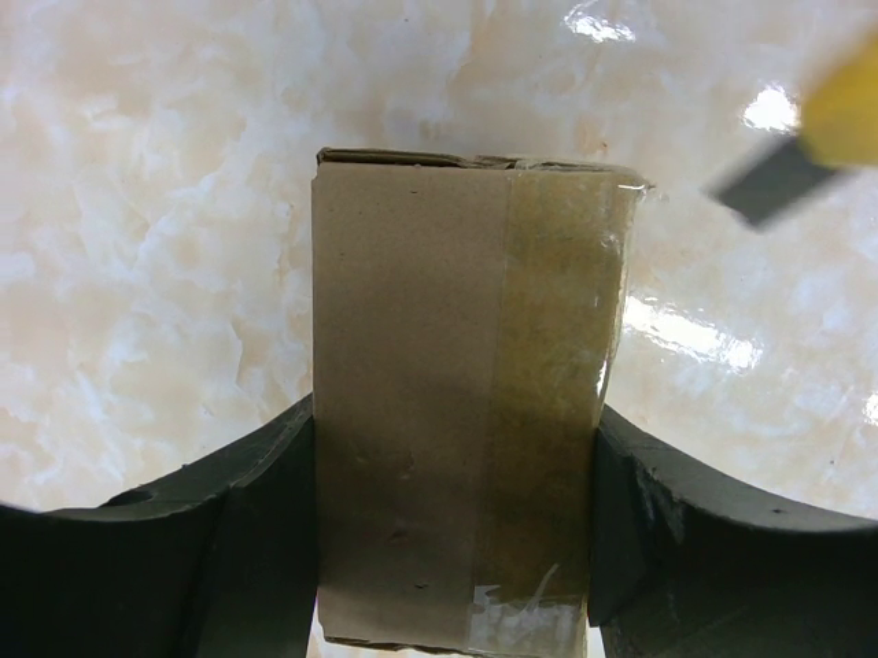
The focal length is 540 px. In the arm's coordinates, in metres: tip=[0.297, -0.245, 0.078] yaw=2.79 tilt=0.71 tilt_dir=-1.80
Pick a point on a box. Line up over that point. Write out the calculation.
Box: at (468, 273)
Going straight down, the gripper lands at: (449, 398)
Gap right in the picture ≈ 0.010 m
Gap up in the picture ≈ 0.038 m
Picture right, in the arm's axes = (cos(yaw), sin(yaw)) = (cos(2.79), sin(2.79)) = (-0.939, 0.344)
Picture up, in the arm's axes = (-sin(yaw), cos(yaw)) = (-0.344, -0.939)
Move = gap right × picture right + gap up × picture up = 0.010 × (-0.939, 0.344) + 0.038 × (-0.344, -0.939) = (-0.022, -0.032) m
Target = tip + move = (0.297, -0.245) + (-0.022, -0.032) = (0.275, -0.277) m
Length of the move = √((-0.022)² + (-0.032)²) = 0.039 m
Lined up already (within 0.02 m)? 0.039 ≥ 0.02, so no
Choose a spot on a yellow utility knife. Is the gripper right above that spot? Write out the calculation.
Yellow utility knife: at (837, 140)
Going straight down, the gripper lands at: (449, 398)
Gap right in the picture ≈ 0.130 m
Gap up in the picture ≈ 0.076 m
Picture right, in the arm's axes = (cos(yaw), sin(yaw)) = (cos(2.79), sin(2.79)) = (-0.939, 0.344)
Picture up, in the arm's axes = (-sin(yaw), cos(yaw)) = (-0.344, -0.939)
Move = gap right × picture right + gap up × picture up = 0.130 × (-0.939, 0.344) + 0.076 × (-0.344, -0.939) = (-0.148, -0.027) m
Target = tip + move = (0.297, -0.245) + (-0.148, -0.027) = (0.149, -0.272) m
Length of the move = √((-0.148)² + (-0.027)²) = 0.150 m
Lined up (within 0.02 m)? 0.150 ≥ 0.02, so no
